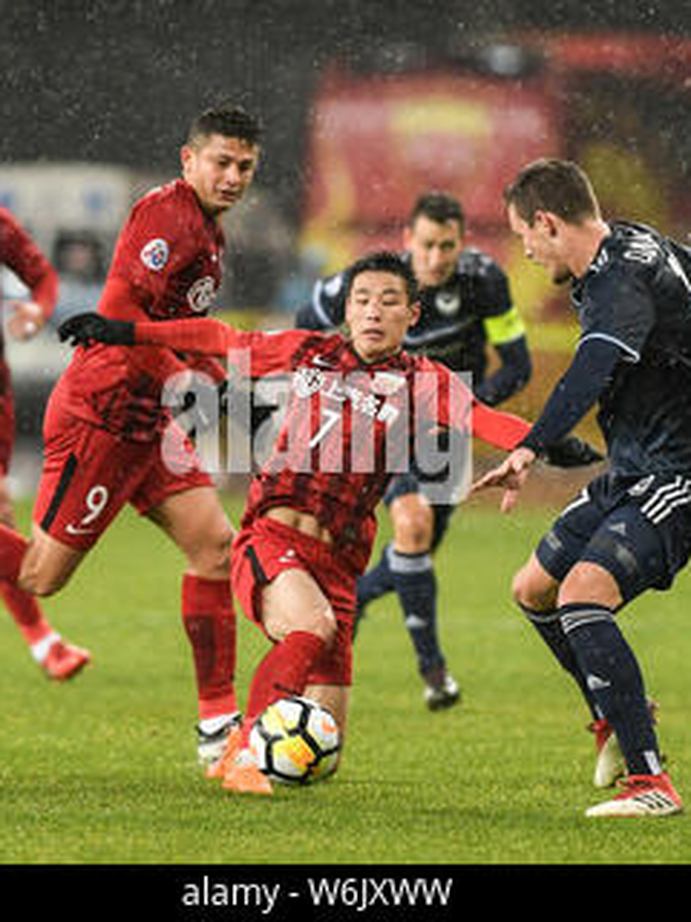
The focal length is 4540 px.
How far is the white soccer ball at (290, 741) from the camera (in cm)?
1355.5
